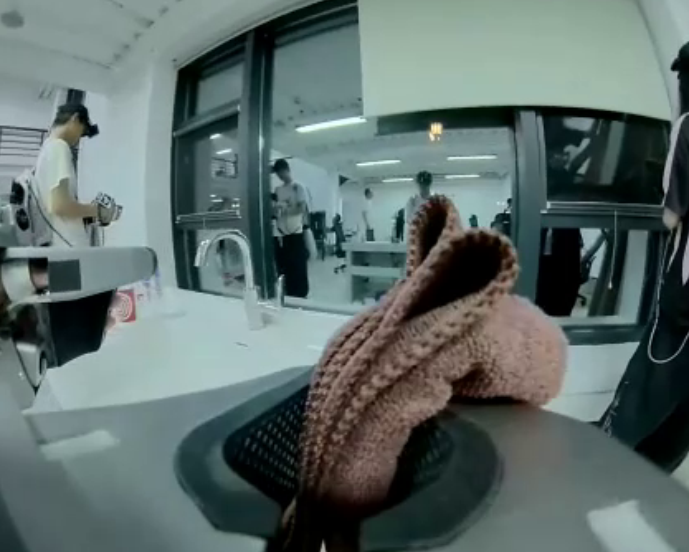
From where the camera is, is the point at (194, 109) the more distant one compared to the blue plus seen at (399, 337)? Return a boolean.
I can't find the blue plus in this picture.
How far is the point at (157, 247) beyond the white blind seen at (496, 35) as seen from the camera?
1.10 metres
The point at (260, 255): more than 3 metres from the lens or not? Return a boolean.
False
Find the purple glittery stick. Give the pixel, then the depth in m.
I'd need a view that shows the purple glittery stick, and this one doesn't.
